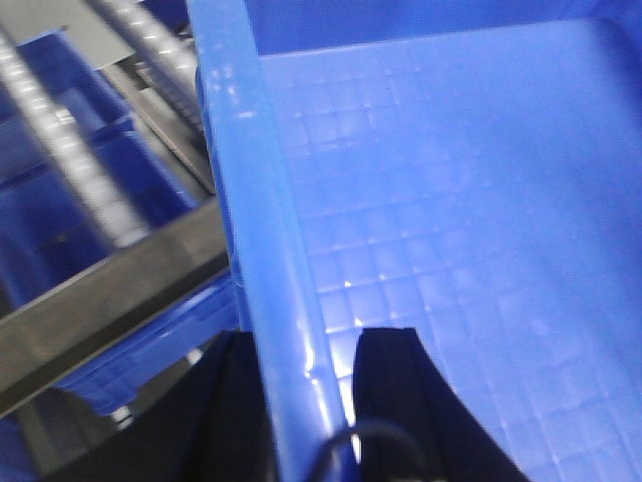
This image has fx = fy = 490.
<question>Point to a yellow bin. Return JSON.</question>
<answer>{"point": null}</answer>
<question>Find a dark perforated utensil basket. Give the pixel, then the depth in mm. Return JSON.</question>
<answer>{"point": null, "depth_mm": null}</answer>
